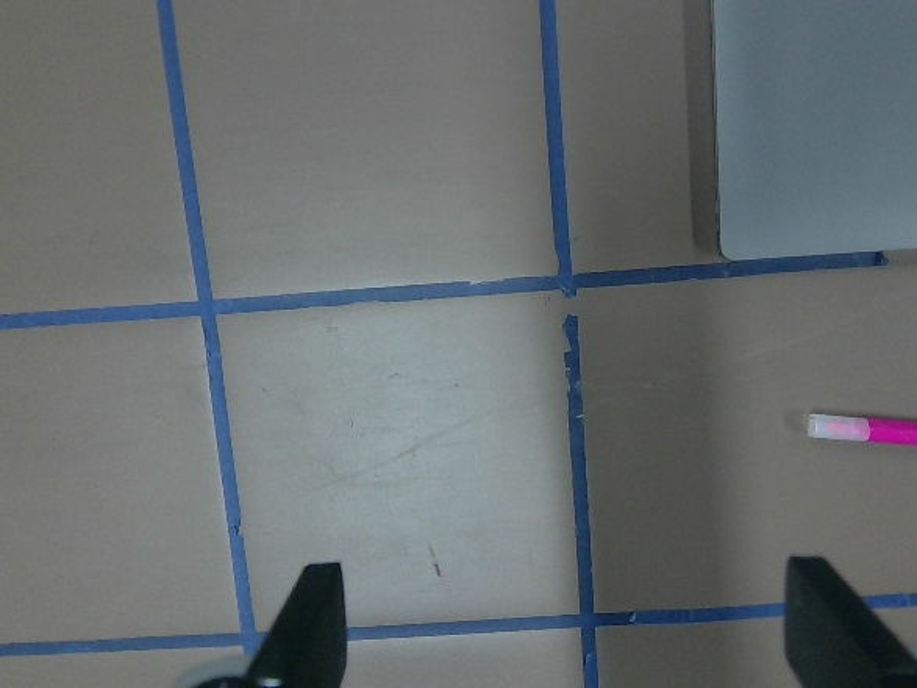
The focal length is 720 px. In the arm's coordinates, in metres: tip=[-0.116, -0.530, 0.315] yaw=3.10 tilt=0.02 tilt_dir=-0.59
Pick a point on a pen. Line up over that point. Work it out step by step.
Pen: pixel (908, 433)
Going straight down, the gripper lands at: (535, 352)
Offset right in the image ≈ 0.245 m
Offset up in the image ≈ -0.058 m
Image right, in the arm's axes = (cos(yaw), sin(yaw)) = (cos(3.10), sin(3.10)) = (-0.999, 0.042)
Image up, in the arm's axes = (-sin(yaw), cos(yaw)) = (-0.042, -0.999)
Move = offset right · image right + offset up · image up = 0.245 · (-0.999, 0.042) + (-0.058) · (-0.042, -0.999) = (-0.242, 0.068) m
New position = tip + move = (-0.116, -0.530) + (-0.242, 0.068) = (-0.358, -0.462) m
Length of the move = √((-0.242)² + 0.068²) = 0.251 m
Lined up to begin with (within 0.02 m)? 0.251 ≥ 0.02, so no
